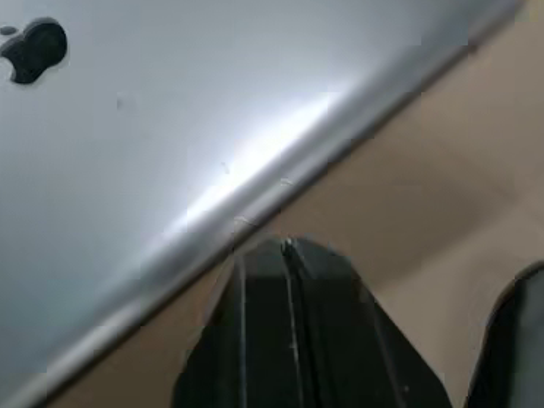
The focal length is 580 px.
Question: Can you tell if the spot at pixel (x=530, y=389) is more than 10 cm away from the camera?
Answer: yes

Question: If you measured straight from the spot at pixel (x=363, y=340) to the spot at pixel (x=443, y=258) with a ruler, what would you get (centimeters)? A rough figure will do.
Answer: 21

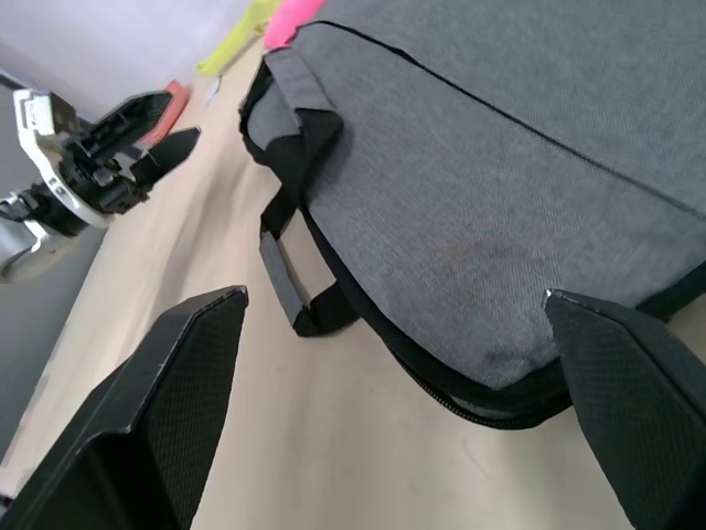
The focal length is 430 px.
Question: Can you tell if the spot at pixel (x=324, y=337) is more than 38 cm away from the camera?
Answer: no

Question: If you measured straight from the spot at pixel (x=324, y=337) to the spot at pixel (x=457, y=353) with a ruler, what would you get (centimeters)? A rough figure will do.
Answer: 11

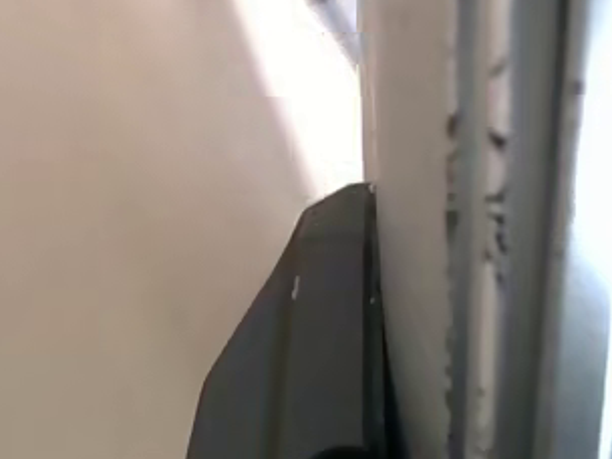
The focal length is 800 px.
Question: Can you tell if the spot at pixel (x=222, y=21) is more than 10 cm away from the camera?
Answer: yes

Question: If you measured straight from the spot at pixel (x=365, y=296) to the spot at pixel (x=268, y=21) with a ruler, what would you get (centimeters)? A rough figure will do.
Answer: 24

